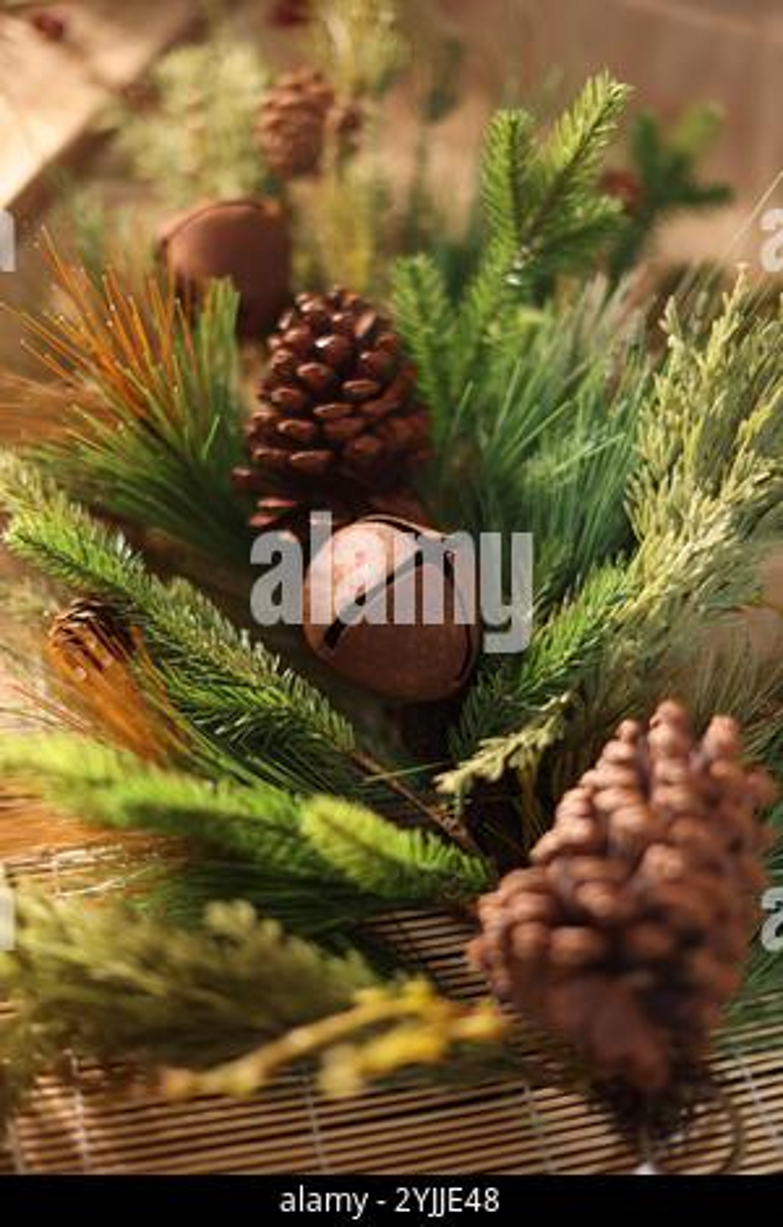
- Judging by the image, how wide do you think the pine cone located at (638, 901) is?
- About 45 millimeters.
